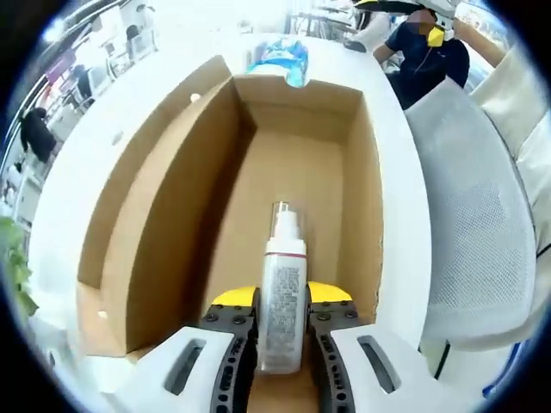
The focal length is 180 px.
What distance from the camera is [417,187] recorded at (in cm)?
22.2

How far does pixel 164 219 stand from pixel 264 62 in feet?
1.164

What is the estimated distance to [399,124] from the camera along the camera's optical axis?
28.0 centimetres

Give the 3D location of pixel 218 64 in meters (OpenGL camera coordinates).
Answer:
(-0.078, 0.171, -0.163)

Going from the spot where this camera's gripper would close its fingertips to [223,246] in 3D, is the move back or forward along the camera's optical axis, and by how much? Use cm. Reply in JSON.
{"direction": "forward", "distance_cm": 5.6}

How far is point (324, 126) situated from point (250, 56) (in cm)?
27.3

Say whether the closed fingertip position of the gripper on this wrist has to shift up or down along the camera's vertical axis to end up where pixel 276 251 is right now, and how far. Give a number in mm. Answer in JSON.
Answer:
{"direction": "up", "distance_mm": 21}

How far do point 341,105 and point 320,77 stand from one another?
228 mm

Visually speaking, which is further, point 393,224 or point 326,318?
point 393,224

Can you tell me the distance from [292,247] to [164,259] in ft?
0.335

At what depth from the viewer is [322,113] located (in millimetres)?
201

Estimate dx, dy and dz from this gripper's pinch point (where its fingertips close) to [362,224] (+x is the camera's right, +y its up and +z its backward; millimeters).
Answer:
(67, 35, -11)

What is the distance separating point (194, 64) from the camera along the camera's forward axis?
37.4 cm

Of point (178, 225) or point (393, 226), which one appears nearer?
point (178, 225)

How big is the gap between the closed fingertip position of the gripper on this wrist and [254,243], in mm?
65

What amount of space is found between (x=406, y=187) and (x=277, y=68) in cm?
30.4

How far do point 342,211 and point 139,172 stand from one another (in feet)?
0.925

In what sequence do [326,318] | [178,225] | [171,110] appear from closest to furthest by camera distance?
[326,318] → [178,225] → [171,110]

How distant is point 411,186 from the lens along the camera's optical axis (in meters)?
0.222

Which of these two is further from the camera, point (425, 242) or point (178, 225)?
point (425, 242)

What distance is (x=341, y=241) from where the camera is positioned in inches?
7.11

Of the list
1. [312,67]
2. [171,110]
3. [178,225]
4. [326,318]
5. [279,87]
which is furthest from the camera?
[312,67]

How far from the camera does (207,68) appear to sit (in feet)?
0.548

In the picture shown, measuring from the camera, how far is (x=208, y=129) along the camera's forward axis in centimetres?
15.7

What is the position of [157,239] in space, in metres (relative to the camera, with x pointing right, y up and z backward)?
(-0.093, -0.026, -0.111)

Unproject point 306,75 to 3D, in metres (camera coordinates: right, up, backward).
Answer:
(0.053, 0.290, -0.330)

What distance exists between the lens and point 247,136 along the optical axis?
0.241 m
